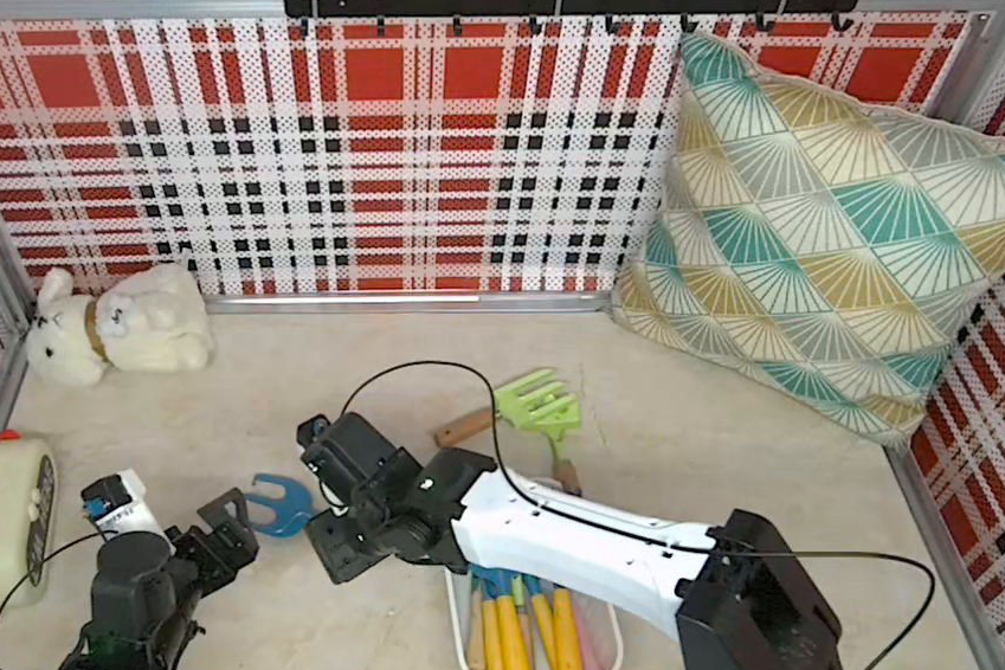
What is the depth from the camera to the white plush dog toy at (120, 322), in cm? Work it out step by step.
Edge pixels: (118, 274), (121, 371)
Actual span: about 12.6 cm
Span in pixels = sqrt((121 - 118)^2 + (371 - 274)^2) = 97 px
Focal length: about 870 px
Distance = focal length * actual span / span in pixels = 870 * 12.6 / 97 = 113.0 cm
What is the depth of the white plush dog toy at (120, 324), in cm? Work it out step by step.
Edge pixels: (27, 328), (214, 321)
Actual span: about 23.3 cm
Span in pixels = sqrt((214 - 27)^2 + (328 - 321)^2) = 187 px
Distance = focal length * actual span / span in pixels = 870 * 23.3 / 187 = 108.4 cm
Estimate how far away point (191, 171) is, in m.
1.123
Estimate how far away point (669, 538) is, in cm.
54.0
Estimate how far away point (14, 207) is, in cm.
115.9
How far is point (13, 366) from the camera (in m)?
1.237
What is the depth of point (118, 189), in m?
1.141
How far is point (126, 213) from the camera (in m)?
1.177
